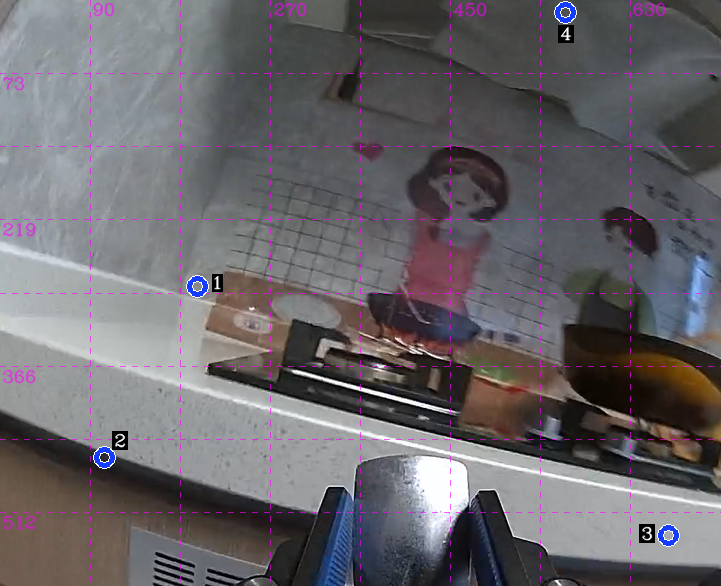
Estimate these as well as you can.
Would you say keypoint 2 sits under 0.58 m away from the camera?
Yes.
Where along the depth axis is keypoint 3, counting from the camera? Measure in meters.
0.242
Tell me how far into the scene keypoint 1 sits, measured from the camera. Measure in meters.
0.832
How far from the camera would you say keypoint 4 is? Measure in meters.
0.624
